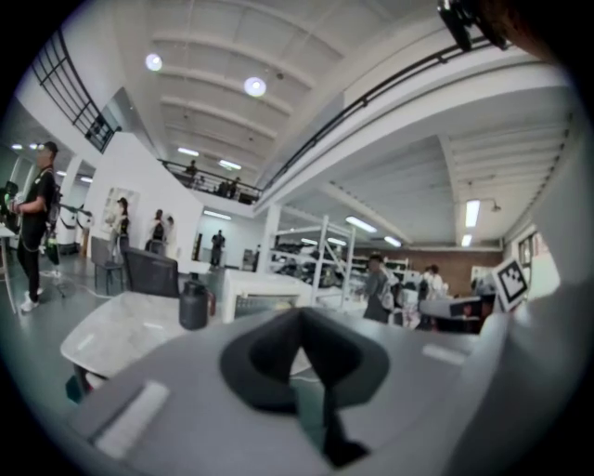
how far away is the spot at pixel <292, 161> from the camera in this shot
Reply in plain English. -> Relative to the camera, the spot at pixel <292, 161> sits at a depth of 330.0 centimetres.
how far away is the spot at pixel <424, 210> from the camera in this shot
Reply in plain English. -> Relative to the camera, the spot at pixel <424, 210> sits at a depth of 259.7 centimetres.
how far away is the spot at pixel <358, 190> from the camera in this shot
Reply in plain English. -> Relative to the camera, the spot at pixel <358, 190> sits at a depth of 258.8 centimetres.
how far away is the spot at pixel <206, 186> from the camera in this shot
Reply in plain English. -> Relative to the camera, the spot at pixel <206, 186> sits at a depth of 443.8 centimetres.
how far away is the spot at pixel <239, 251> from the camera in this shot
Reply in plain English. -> Relative to the camera, the spot at pixel <239, 251> sits at a depth of 522.2 centimetres.
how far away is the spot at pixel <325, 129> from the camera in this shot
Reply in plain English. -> Relative to the camera, the spot at pixel <325, 129> sits at a depth of 221.9 centimetres.
